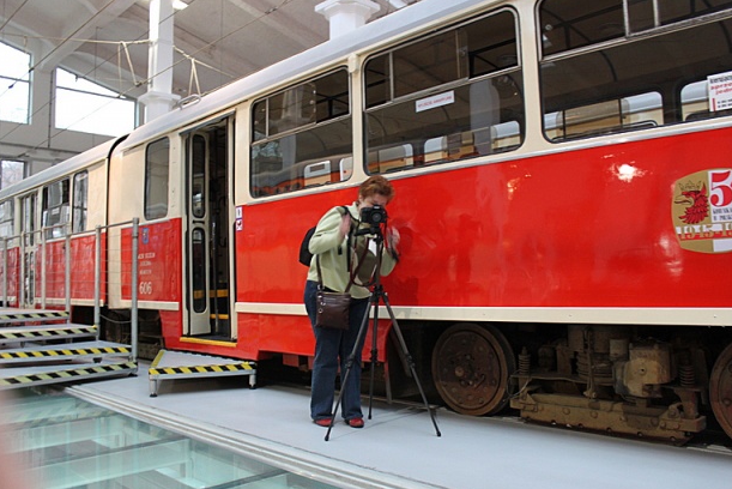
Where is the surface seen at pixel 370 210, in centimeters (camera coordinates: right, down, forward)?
(3, -21, 366)

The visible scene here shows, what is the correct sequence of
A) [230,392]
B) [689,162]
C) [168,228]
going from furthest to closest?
[168,228] → [230,392] → [689,162]

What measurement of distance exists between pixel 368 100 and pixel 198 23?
15136 mm

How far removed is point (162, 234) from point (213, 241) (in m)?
0.56

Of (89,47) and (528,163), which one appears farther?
(89,47)

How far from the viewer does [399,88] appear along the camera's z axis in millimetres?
4072

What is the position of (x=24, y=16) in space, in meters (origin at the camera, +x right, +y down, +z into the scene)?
(-10.44, -6.98, 18.14)

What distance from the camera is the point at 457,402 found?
4.10 meters

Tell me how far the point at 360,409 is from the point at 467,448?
2.84 feet

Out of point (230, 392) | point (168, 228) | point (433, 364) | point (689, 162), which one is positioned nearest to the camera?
point (689, 162)

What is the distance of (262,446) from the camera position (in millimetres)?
3475

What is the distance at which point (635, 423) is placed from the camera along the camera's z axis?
11.0 ft

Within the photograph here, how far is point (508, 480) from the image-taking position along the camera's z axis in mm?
2826

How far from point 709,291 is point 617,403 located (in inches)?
37.2

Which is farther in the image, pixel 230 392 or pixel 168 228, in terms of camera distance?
pixel 168 228

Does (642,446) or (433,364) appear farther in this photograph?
(433,364)

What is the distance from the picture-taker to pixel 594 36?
3227 millimetres

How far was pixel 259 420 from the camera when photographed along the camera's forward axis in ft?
13.6

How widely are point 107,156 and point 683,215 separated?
6756mm

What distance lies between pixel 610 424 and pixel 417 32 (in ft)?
9.07

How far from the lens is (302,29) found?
1664cm

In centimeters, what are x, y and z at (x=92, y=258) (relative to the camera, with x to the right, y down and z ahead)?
(-358, 18, 777)

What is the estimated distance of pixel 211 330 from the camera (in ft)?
20.8
